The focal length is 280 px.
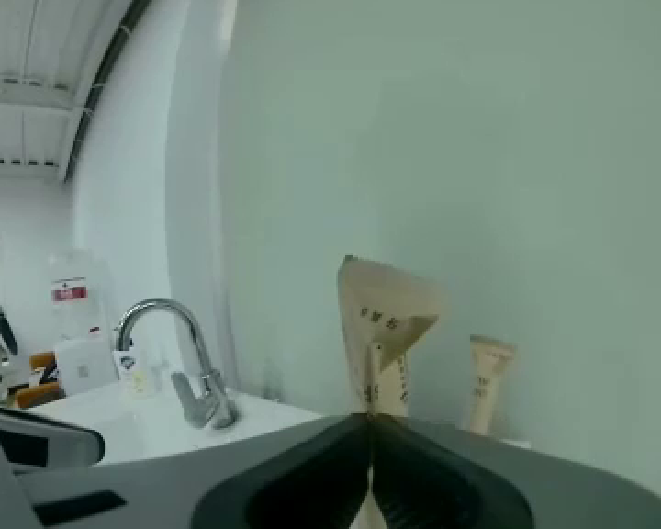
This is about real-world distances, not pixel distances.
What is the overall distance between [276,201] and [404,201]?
32.2cm

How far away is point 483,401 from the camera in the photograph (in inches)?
8.35

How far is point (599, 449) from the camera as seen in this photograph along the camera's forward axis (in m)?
0.26

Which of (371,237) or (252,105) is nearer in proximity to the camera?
(371,237)

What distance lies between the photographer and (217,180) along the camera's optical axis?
2.673 feet

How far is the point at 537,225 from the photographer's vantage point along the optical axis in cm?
33.2

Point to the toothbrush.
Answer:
(379,322)

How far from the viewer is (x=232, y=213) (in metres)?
0.77

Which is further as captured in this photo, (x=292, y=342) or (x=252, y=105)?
(x=252, y=105)

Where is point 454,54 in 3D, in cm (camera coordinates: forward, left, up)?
(39.1, -20.1, 37.3)

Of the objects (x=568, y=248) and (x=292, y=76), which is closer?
(x=568, y=248)

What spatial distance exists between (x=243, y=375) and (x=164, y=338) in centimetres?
25.1

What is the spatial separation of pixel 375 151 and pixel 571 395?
20.98 inches

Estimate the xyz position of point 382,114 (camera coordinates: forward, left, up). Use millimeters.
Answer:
(481, -90, 281)

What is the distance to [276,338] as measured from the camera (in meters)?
0.67

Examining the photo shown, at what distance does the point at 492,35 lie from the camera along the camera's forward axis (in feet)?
1.14

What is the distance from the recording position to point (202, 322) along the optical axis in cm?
74.8

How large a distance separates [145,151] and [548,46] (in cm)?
105.7
